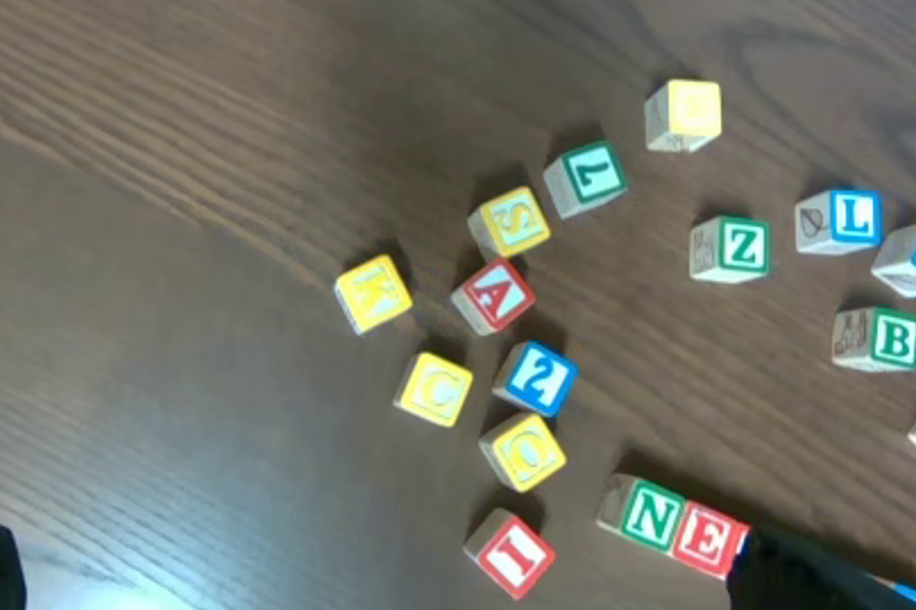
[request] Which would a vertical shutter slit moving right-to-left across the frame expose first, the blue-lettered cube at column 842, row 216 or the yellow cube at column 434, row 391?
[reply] The blue-lettered cube
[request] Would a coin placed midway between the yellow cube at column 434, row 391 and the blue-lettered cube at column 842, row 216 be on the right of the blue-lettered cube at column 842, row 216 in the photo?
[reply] No
